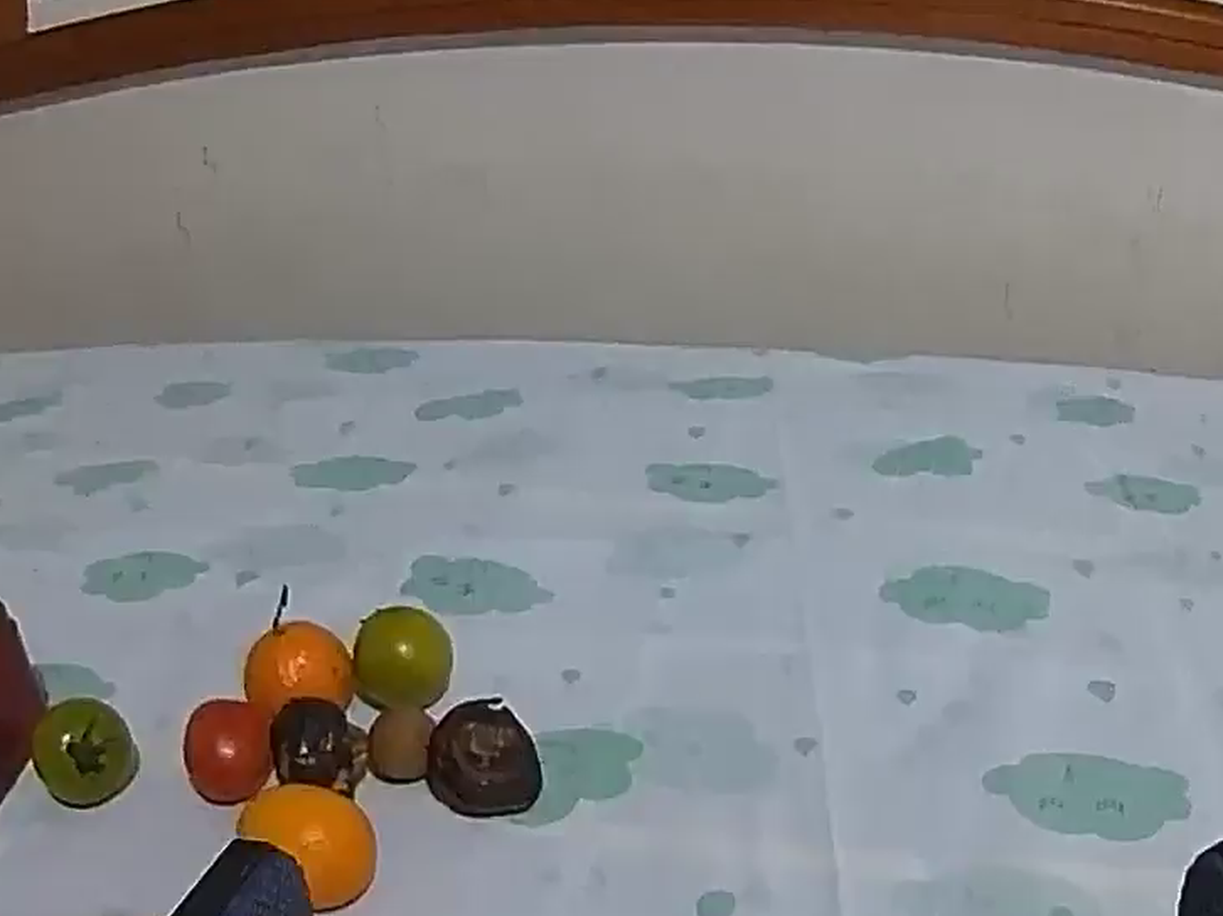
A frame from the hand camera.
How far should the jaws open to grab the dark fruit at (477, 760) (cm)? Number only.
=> 3.4
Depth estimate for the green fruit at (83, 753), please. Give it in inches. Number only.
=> 11.1
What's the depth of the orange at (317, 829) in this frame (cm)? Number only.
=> 26.2
